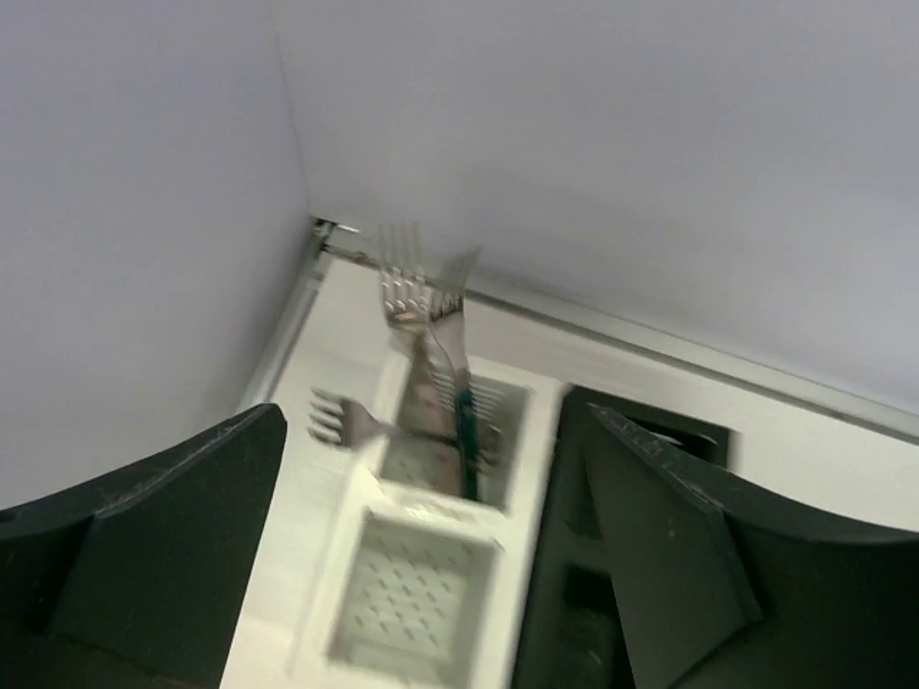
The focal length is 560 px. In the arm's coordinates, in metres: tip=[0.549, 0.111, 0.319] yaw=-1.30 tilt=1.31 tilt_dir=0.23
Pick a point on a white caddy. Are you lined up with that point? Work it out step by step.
White caddy: at (417, 589)
Spot straight below the gripper: (405, 513)
Error right in the image ≈ 0.015 m
Error up in the image ≈ -0.035 m
Image right, in the arm's axes = (cos(yaw), sin(yaw)) = (cos(-1.30), sin(-1.30)) = (0.267, -0.964)
Image up, in the arm's axes = (-sin(yaw), cos(yaw)) = (0.964, 0.267)
Move = error right × image right + error up × image up = 0.015 × (0.267, -0.964) + (-0.035) × (0.964, 0.267) = (-0.030, -0.024) m
Goal = tip + move = (0.549, 0.111) + (-0.030, -0.024) = (0.519, 0.087) m
Distance to move = √((-0.030)² + (-0.024)²) = 0.038 m
Lined up (within 0.02 m)? 0.038 ≥ 0.02, so no
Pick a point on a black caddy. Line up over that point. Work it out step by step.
Black caddy: at (567, 574)
Spot straight below the gripper: (405, 513)
Error right in the image ≈ 0.088 m
Error up in the image ≈ -0.031 m
Image right, in the arm's axes = (cos(yaw), sin(yaw)) = (cos(-1.30), sin(-1.30)) = (0.267, -0.964)
Image up, in the arm's axes = (-sin(yaw), cos(yaw)) = (0.964, 0.267)
Move = error right × image right + error up × image up = 0.088 × (0.267, -0.964) + (-0.031) × (0.964, 0.267) = (-0.006, -0.093) m
Goal = tip + move = (0.549, 0.111) + (-0.006, -0.093) = (0.543, 0.018) m
Distance to move = √((-0.006)² + (-0.093)²) = 0.093 m
Lined up already (within 0.02 m)? 0.093 ≥ 0.02, so no
